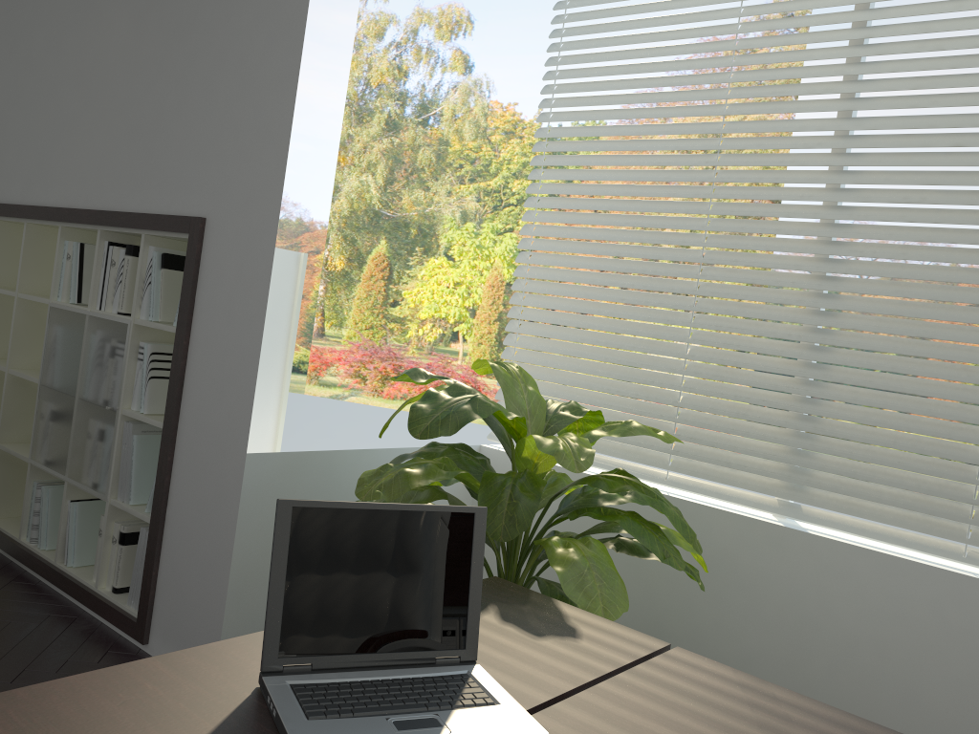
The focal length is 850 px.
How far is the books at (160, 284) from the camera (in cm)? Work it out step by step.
Edges: (168, 249), (156, 321)
Real size ≈ 27.9 cm
Size in the image = √((168 - 156)² + (321 - 249)²) = 73 px
Distance from the camera = focal length × real size / size in the image = 850 × 27.9 / 73 = 324.9 cm
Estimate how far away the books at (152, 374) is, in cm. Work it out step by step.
Edges: (156, 343), (148, 414)
Real size ≈ 27.5 cm
Size in the image = √((156 - 148)² + (414 - 343)²) = 71 px
Distance from the camera = focal length × real size / size in the image = 850 × 27.5 / 71 = 329.2 cm
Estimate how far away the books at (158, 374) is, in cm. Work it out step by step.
Edges: (155, 343), (155, 414)
Real size ≈ 27.1 cm
Size in the image = 414 - 343 = 71 px
Distance from the camera = focal length × real size / size in the image = 850 × 27.1 / 71 = 324.4 cm
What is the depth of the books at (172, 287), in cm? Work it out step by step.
Edges: (173, 253), (165, 323)
Real size ≈ 26.3 cm
Size in the image = √((173 - 165)² + (323 - 253)²) = 70 px
Distance from the camera = focal length × real size / size in the image = 850 × 26.3 / 70 = 319.4 cm
